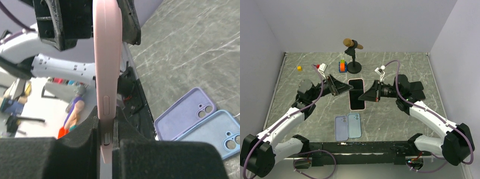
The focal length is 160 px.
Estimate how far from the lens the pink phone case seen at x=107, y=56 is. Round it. ~8cm
